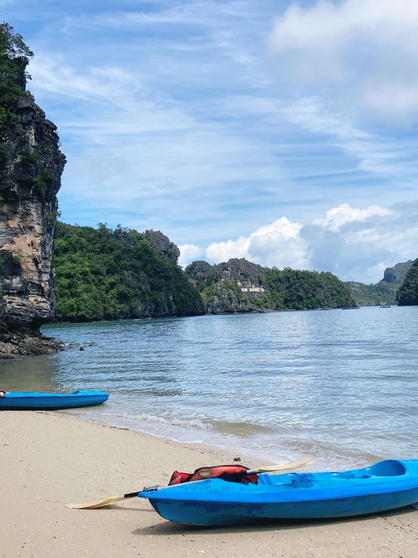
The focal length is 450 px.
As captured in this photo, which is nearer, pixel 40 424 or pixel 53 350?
pixel 40 424

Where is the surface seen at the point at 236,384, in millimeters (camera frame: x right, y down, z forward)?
(965, 3765, 16094)

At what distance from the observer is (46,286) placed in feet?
110

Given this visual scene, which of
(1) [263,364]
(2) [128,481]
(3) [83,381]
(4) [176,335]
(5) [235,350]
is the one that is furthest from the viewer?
(4) [176,335]

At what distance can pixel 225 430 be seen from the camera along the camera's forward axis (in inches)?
392

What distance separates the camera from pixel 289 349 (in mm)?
28438

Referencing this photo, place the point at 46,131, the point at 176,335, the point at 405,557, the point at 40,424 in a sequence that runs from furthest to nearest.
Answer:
1. the point at 176,335
2. the point at 46,131
3. the point at 40,424
4. the point at 405,557

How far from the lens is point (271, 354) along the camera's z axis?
26.2 metres

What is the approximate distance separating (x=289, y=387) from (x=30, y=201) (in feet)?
82.0

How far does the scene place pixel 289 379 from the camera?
16.9m

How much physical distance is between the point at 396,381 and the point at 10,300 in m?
25.3

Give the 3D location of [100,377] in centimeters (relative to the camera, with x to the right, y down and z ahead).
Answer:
(-463, 420, 1938)

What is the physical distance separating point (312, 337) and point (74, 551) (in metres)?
35.5

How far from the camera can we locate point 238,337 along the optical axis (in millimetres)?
42500

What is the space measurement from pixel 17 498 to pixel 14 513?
50 centimetres

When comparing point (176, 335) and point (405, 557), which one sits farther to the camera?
point (176, 335)

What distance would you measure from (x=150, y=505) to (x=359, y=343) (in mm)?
26689

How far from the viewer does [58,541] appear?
432 centimetres

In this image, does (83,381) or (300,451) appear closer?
(300,451)

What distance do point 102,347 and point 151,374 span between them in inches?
670

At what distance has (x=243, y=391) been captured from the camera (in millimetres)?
14695

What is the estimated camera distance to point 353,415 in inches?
431

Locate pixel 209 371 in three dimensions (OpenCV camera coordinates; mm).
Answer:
(44, 4127, 20266)
